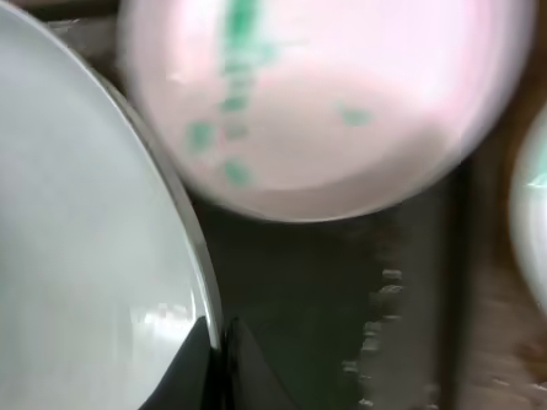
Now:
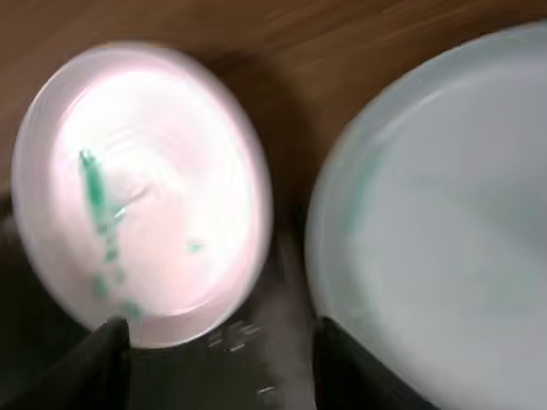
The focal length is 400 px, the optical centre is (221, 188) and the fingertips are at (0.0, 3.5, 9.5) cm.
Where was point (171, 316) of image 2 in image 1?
[289, 191]
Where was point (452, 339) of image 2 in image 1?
out of view
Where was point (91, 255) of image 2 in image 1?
[201, 99]
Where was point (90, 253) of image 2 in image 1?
[201, 95]
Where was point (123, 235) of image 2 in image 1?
[261, 83]
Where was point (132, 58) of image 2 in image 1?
out of view
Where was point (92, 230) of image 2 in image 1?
[216, 67]
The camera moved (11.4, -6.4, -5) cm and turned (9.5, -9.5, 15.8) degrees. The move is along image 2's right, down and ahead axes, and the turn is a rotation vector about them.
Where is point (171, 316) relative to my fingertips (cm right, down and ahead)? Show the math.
Match in image 1: (289, 191)
Lens distortion: small
With the camera's turn undone = (289, 191) rotated by (-9.5, 9.5, -15.8) degrees = (368, 230)
Shift in x = 368 - 171 = 197 px
Pixels from centre = 368 - 221 = 147 px
Depth = (focal length * move right - pixels from centre * move ahead) / shift = (400 * 11.4 - 147 * (-5)) / 197 = (4560 - (-735)) / 197 = 5295 / 197 = 26.9 cm
Right of the camera = (x - centre x) * depth / focal length = (171 - 221) * 26.9 / 400 = -3.4 cm
Down from the camera = (y - centre y) * depth / focal length = (316 - 188) * 26.9 / 400 = 8.6 cm
Offset = (right, down, depth) - fingertips = (-3.4, 8.6, 26.9) - (0.0, 3.5, 9.5) = (-3.4, 5.1, 17.4) cm
Between the fingers? no
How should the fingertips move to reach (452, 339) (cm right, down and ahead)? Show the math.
Match in image 1: out of view, so can't triangulate
Depth by eye ~ 19.5 cm
Right of the camera = (x - centre x) * depth / focal length = (452 - 221) * 19.5 / 400 = 11.3 cm
Down from the camera = (y - centre y) * depth / focal length = (339 - 188) * 19.5 / 400 = 7.4 cm
Offset = (right, down, depth) - fingertips = (11.3, 7.4, 19.5) - (0.0, 3.5, 9.5) = (11.3, 3.9, 10.0) cm
Between the fingers? no
